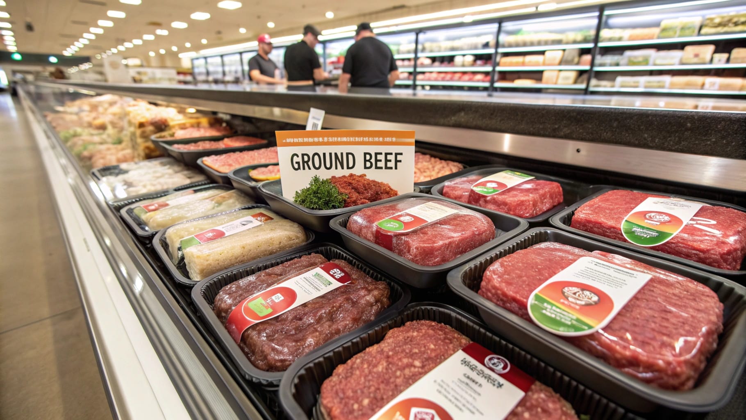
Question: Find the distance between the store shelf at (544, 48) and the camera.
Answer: roughly 3.60 meters

